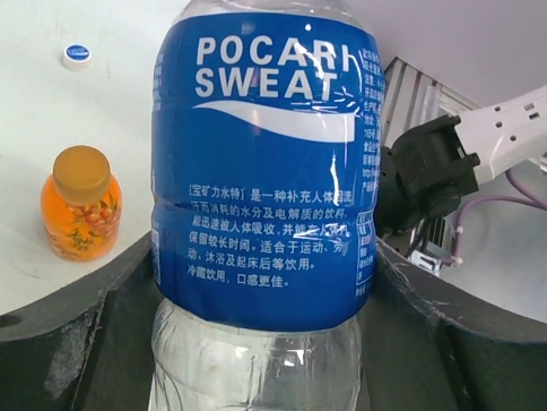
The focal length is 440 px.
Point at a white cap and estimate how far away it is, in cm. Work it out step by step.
Pixel: (77, 56)
Endpoints: (62, 57), (90, 57)
Apparent size = 90 - 62 = 28 px
Actual size ≈ 3.0 cm
Distance from the camera = focal length * actual size / apparent size = 440 * 3.0 / 28 = 47.1 cm
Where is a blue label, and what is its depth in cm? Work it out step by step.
Pixel: (268, 99)
Endpoints: (255, 328), (273, 14)
Apparent size = sqrt((273 - 255)^2 + (328 - 14)^2) = 315 px
Actual size ≈ 6.9 cm
Distance from the camera = focal length * actual size / apparent size = 440 * 6.9 / 315 = 9.6 cm
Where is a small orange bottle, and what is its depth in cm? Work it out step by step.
Pixel: (83, 194)
Endpoints: (41, 203), (121, 203)
Apparent size = 121 - 41 = 80 px
Actual size ≈ 6.0 cm
Distance from the camera = focal length * actual size / apparent size = 440 * 6.0 / 80 = 33.0 cm
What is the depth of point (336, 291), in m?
0.101
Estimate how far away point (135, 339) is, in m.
0.105
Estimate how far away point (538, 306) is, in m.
0.565
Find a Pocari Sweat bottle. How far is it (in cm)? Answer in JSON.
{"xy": [268, 73], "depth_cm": 9.5}
